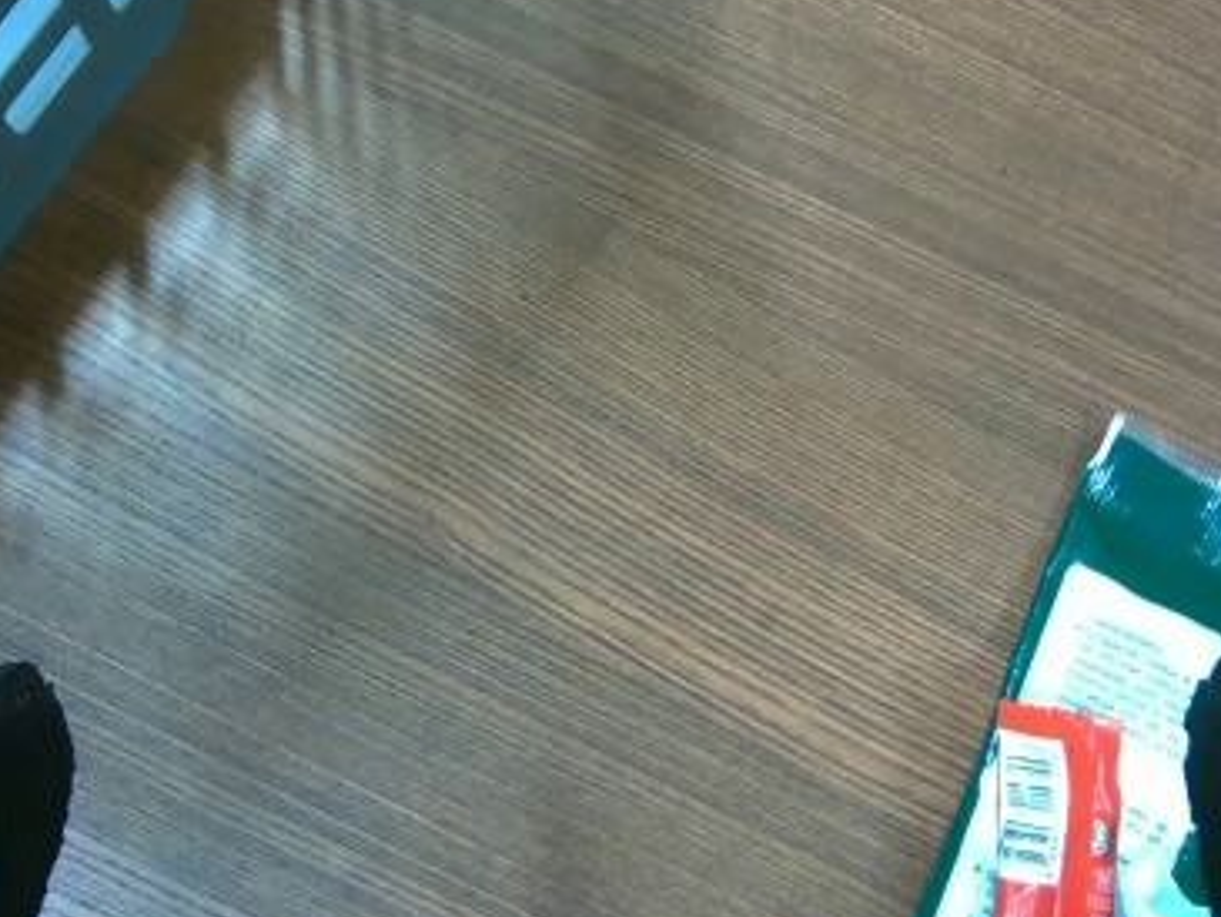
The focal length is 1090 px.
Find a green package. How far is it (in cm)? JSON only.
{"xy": [1202, 573], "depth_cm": 29.3}
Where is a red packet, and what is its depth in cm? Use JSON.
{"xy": [1058, 794], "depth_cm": 27.4}
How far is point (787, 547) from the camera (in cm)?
28.7
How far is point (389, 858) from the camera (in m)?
0.258
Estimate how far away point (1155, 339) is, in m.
0.314
